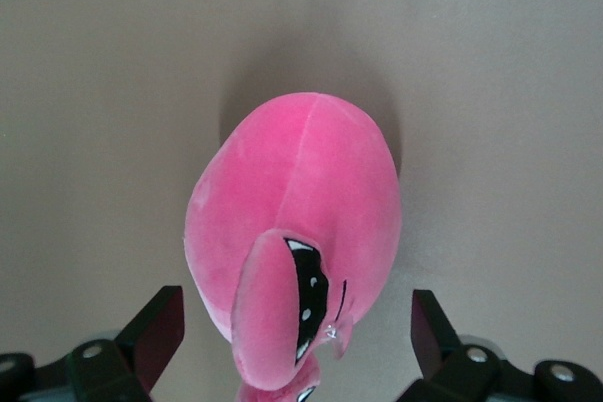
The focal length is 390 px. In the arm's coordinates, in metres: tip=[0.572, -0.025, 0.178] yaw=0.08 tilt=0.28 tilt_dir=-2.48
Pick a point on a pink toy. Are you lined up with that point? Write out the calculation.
Pink toy: pixel (292, 232)
Spot straight below the gripper: (298, 312)
Offset right in the picture ~ -0.003 m
Offset up in the picture ~ 0.032 m
Picture right, in the arm's axes = (cos(yaw), sin(yaw)) = (cos(0.08), sin(0.08)) = (0.997, 0.080)
Picture up, in the arm's axes = (-sin(yaw), cos(yaw)) = (-0.080, 0.997)
Move = offset right * picture right + offset up * picture up = -0.003 * (0.997, 0.080) + 0.032 * (-0.080, 0.997) = (-0.006, 0.032) m
Target = tip + move = (0.572, -0.025) + (-0.006, 0.032) = (0.566, 0.007) m
Distance to move = sqrt((-0.006)**2 + 0.032**2) = 0.033 m
Lined up (within 0.02 m)? 0.033 >= 0.02, so no
